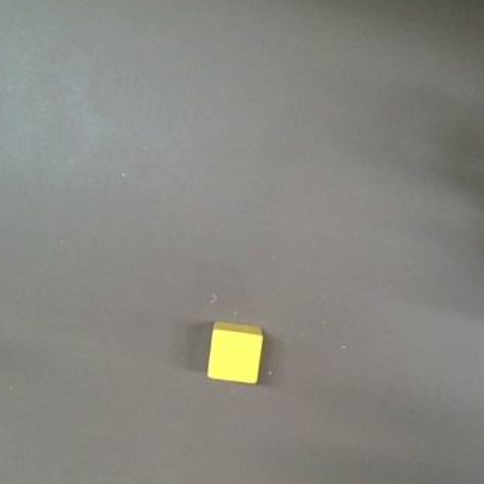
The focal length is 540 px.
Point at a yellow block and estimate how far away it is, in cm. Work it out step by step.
Position in the image: (237, 343)
Edge pixels: (232, 381), (238, 325)
Span in pixels = sqrt((238 - 232)**2 + (381 - 325)**2) = 56 px
Real span ~ 5.6 cm
Distance from the camera = focal length * real span / span in pixels = 540 * 5.6 / 56 = 54.0 cm
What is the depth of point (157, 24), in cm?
53.9
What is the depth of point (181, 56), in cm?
54.3
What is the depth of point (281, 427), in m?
0.60
